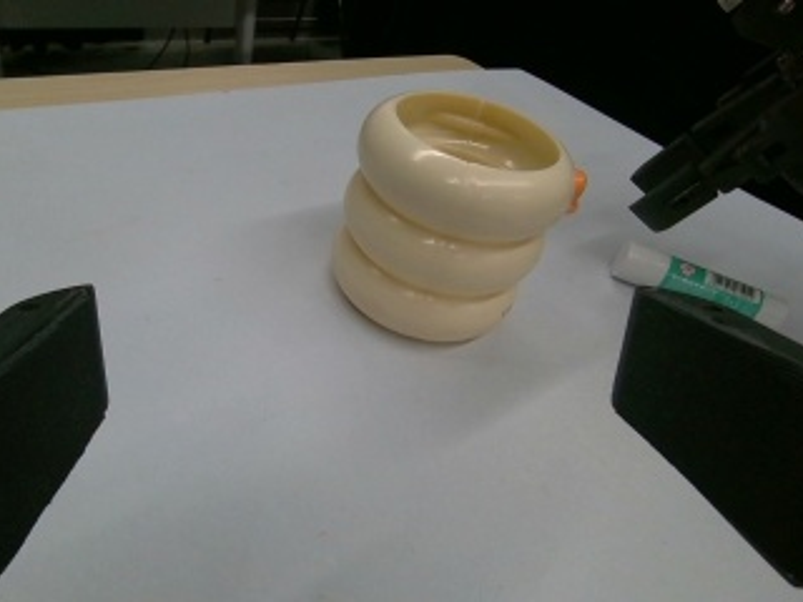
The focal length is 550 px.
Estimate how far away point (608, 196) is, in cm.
45.2
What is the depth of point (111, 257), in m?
0.29
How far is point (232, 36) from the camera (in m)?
2.24
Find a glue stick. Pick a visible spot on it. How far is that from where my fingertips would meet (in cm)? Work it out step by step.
Where the fingertips would meet: at (372, 310), depth ≈ 11.2 cm
Glue stick: at (643, 267), depth ≈ 34.5 cm
Ahead = object depth − fingertip depth = 34.5 − 11.2 = 23.3 cm
Right of the fingertips ≈ 19.3 cm
Down from the fingertips ≈ -2.4 cm
Straight-line distance = √(ahead² + right² + down²) = √(23.3² + 19.3² + (-2.4)²) = 30.4 cm
